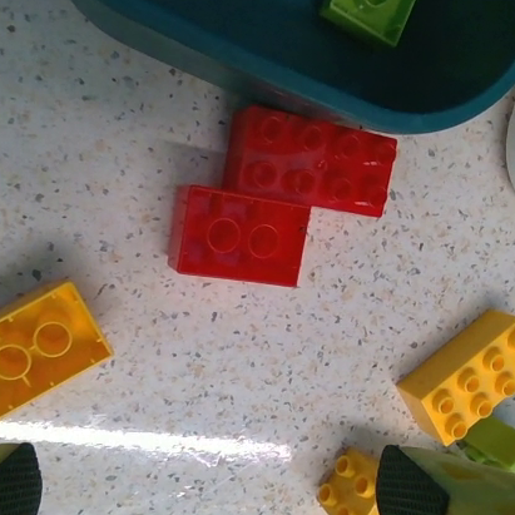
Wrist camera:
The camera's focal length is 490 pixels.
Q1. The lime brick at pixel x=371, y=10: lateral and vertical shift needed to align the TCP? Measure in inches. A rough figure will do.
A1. Approximately 2 inches to the right and 3 inches up.

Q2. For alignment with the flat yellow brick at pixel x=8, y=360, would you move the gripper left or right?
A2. Hmm, left.

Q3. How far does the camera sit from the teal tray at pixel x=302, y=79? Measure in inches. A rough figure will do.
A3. I'd estimate 5 inches.

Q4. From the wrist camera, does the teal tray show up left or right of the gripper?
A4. Right!

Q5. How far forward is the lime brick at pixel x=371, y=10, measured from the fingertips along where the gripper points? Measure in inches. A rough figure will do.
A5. 6 inches more.

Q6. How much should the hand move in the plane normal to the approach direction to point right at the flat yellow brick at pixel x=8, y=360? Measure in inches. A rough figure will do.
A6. To line the gripper up with the flat yellow brick at pixel x=8, y=360 in its own frame, it should move 3 inches to the left and 1 inch down.

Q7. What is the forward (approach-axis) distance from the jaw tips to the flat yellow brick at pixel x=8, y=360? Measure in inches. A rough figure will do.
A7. About 3 inches.

